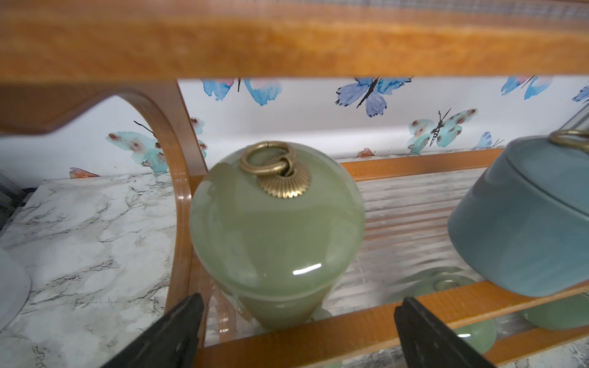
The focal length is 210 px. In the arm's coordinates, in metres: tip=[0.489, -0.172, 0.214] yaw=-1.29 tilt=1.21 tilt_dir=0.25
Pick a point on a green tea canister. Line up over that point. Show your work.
Green tea canister: pixel (276, 230)
Going straight down, the gripper lands at: (297, 304)
Offset right in the picture ≈ -0.011 m
Offset up in the picture ≈ 0.013 m
Picture right, in the arm's axes = (cos(yaw), sin(yaw)) = (cos(-1.29), sin(-1.29)) = (0.277, -0.961)
Picture up, in the arm's axes = (-sin(yaw), cos(yaw)) = (0.961, 0.277)
Move = offset right · picture right + offset up · picture up = -0.011 · (0.277, -0.961) + 0.013 · (0.961, 0.277) = (0.009, 0.014) m
Goal = tip + move = (0.489, -0.172) + (0.009, 0.014) = (0.498, -0.158) m
Distance to move = √(0.009² + 0.014²) = 0.017 m
Already lined up (within 0.02 m)? 0.017 < 0.02, so yes
